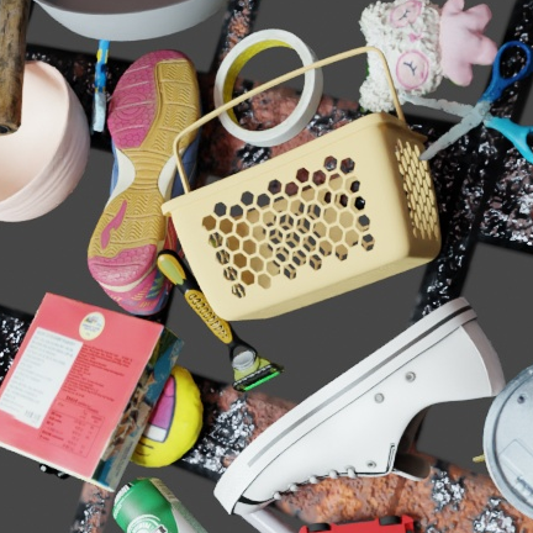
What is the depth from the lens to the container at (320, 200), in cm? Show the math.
Opposite edges: (177, 240), (424, 140)
Real size across the view ≈ 20.4 cm
Size in the image = sqrt((424 - 177)^2 + (240 - 140)^2) = 266 px
Focal length ≈ 1130 px
Depth = focal length * real size / size in the image = 1130 * 20.4 / 266 = 86.7 cm
